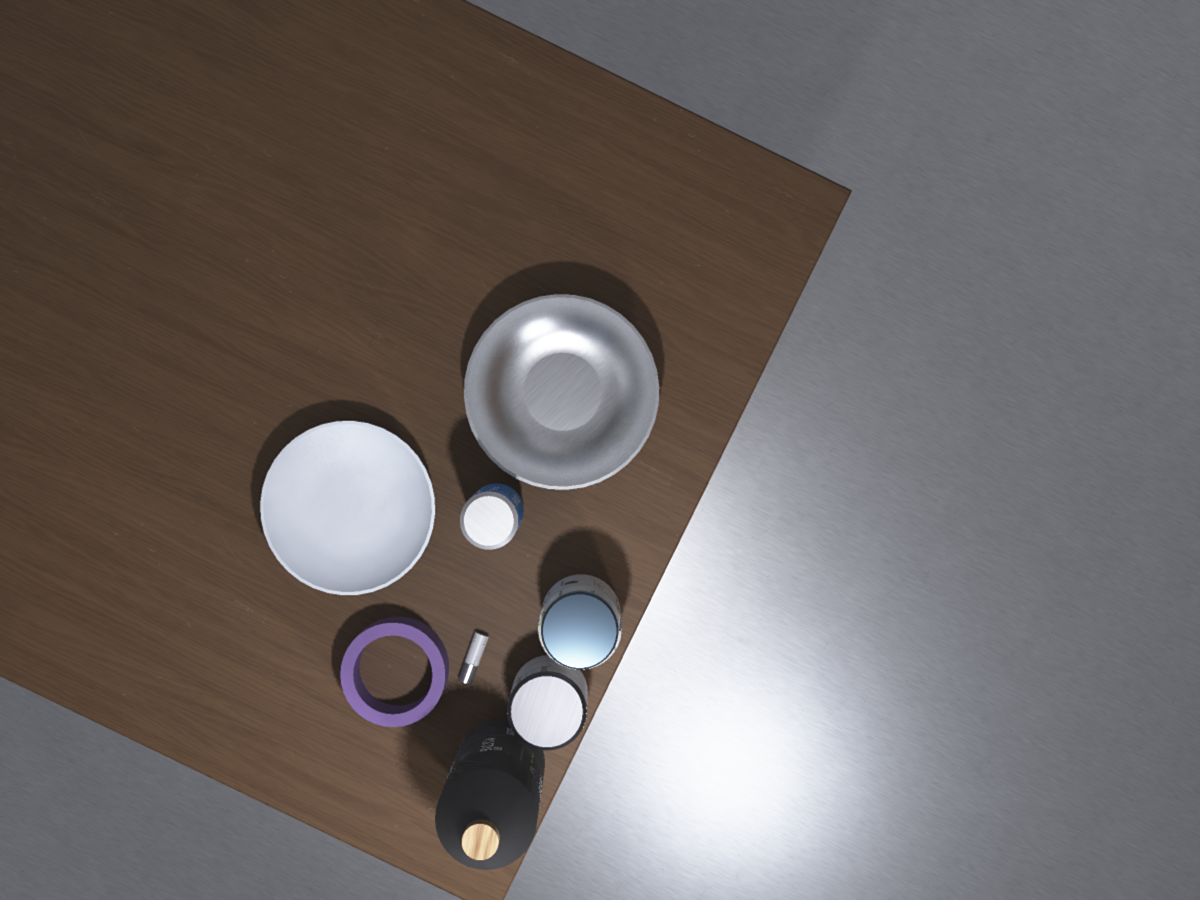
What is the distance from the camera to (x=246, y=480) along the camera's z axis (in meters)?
1.836

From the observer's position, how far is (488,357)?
1807mm

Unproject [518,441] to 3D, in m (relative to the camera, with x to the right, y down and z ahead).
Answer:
(-0.079, -0.008, 1.822)

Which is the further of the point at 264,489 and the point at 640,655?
the point at 640,655

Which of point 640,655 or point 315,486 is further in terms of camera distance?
point 640,655

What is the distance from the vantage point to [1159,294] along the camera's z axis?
8.763 ft

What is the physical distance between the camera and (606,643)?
1.712 metres

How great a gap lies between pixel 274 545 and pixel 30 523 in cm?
24.8

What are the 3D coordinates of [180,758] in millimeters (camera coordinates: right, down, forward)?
(-413, 304, 1848)

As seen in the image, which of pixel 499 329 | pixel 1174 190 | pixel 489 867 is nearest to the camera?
pixel 489 867

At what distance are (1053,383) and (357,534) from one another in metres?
1.233

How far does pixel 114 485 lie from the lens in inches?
72.31

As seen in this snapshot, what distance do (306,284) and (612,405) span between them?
0.321 meters

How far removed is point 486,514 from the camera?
1703 millimetres

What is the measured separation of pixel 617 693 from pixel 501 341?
100.3 cm

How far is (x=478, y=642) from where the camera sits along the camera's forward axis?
1.828 meters

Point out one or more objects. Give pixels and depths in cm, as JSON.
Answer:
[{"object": "battery", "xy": [473, 658], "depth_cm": 182.9}, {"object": "bowl", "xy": [347, 508], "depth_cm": 183.3}]

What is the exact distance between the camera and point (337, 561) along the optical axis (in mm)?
1831
